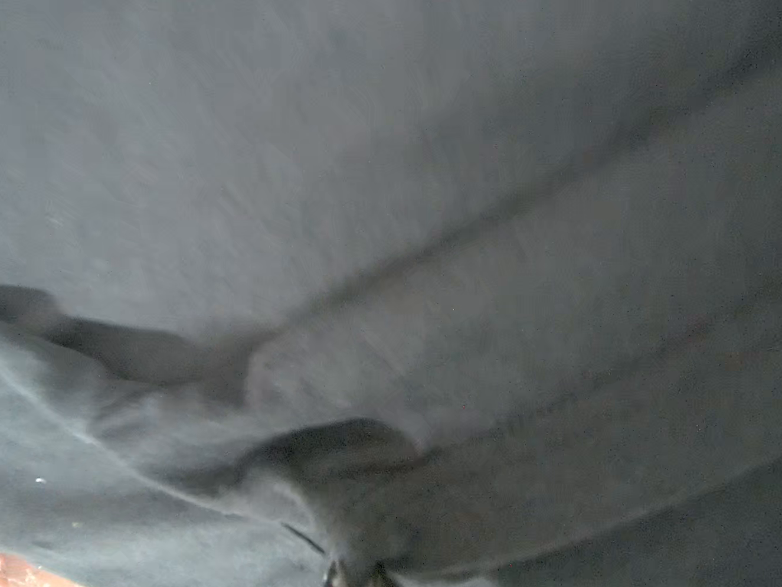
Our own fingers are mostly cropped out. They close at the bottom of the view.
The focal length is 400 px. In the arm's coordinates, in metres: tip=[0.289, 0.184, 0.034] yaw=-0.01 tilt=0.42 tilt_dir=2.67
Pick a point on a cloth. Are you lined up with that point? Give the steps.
Cloth: pixel (462, 286)
Spot straight below the gripper: (363, 545)
Error right in the picture ≈ 0.018 m
Error up in the picture ≈ 0.063 m
Picture right, in the arm's axes = (cos(yaw), sin(yaw)) = (cos(-0.01), sin(-0.01)) = (1.000, -0.010)
Picture up, in the arm's axes = (-sin(yaw), cos(yaw)) = (0.010, 1.000)
Move = error right × picture right + error up × picture up = 0.018 × (1.000, -0.010) + 0.063 × (0.010, 1.000) = (0.019, 0.063) m
Goal = tip + move = (0.289, 0.184) + (0.019, 0.063) = (0.308, 0.247) m
Length of the move = √(0.019² + 0.063²) = 0.066 m
Lined up (within 0.02 m)? 0.066 ≥ 0.02, so no
